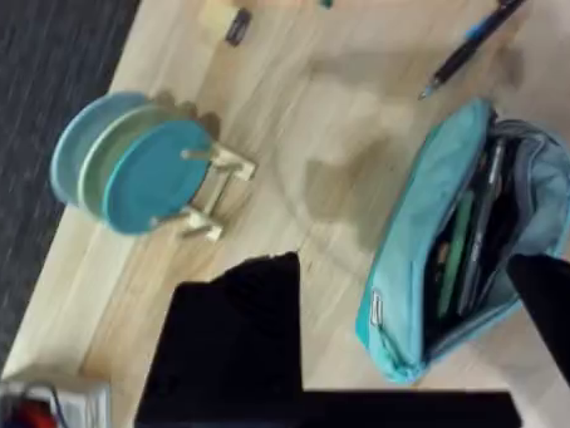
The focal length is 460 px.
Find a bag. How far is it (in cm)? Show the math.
Pixel: (409, 334)
Opposite edges: (400, 381), (529, 124)
Size in the image = sqrt((529 - 400)^2 + (381 - 124)^2) = 288 px
Physical size: about 20.8 cm
Distance = focal length * physical size / size in the image = 460 * 20.8 / 288 = 33.2 cm
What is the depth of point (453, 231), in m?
0.365
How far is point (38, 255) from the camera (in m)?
1.600
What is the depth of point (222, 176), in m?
0.432
